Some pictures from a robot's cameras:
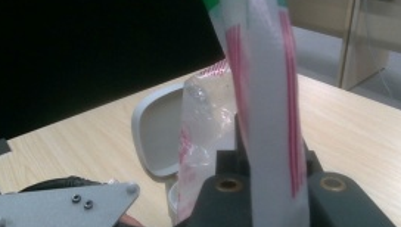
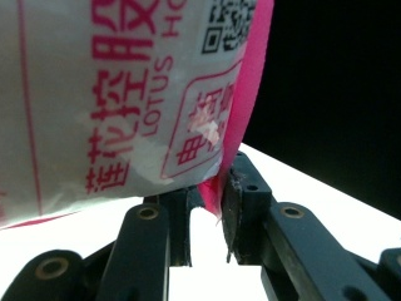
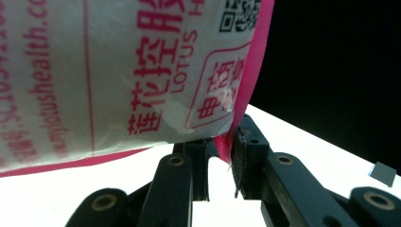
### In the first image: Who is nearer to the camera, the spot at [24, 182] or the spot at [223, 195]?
spot at [223, 195]

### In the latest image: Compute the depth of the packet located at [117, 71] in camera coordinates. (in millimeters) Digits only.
50

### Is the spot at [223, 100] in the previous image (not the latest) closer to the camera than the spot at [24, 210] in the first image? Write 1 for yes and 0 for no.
1

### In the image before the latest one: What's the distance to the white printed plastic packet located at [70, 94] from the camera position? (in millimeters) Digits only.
47

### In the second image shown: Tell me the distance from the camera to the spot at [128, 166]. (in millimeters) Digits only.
64

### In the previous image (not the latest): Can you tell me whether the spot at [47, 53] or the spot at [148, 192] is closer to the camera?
spot at [47, 53]

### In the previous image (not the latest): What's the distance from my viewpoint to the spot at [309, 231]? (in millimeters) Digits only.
65

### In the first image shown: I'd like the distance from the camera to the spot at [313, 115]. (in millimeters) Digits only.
542

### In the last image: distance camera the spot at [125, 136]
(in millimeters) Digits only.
65

